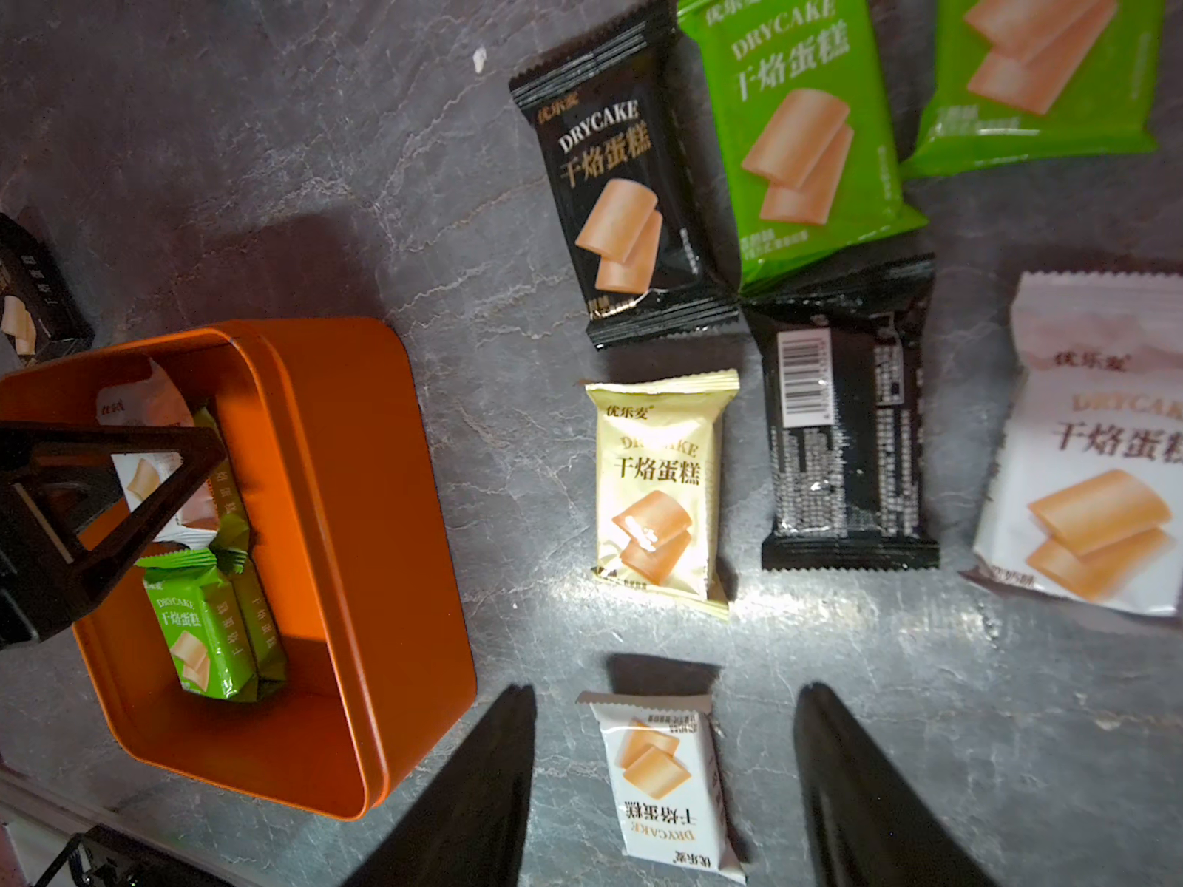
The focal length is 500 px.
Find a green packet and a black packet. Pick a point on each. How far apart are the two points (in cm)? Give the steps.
Green packet: pixel (788, 57), depth ≈ 13.2 cm
Black packet: pixel (838, 334), depth ≈ 14.4 cm
Offset across the image ≈ 6.9 cm
Depth offset = 14.4 − 13.2 = 1.2 cm
Straight-line distance = √(offset across the image² + depth offset²) = √(6.9² + 1.2²) = 7.0 cm
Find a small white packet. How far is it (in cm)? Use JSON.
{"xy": [665, 780], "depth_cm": 19.7}
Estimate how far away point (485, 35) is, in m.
0.174
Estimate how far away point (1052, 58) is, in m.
0.113
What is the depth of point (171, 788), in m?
0.376
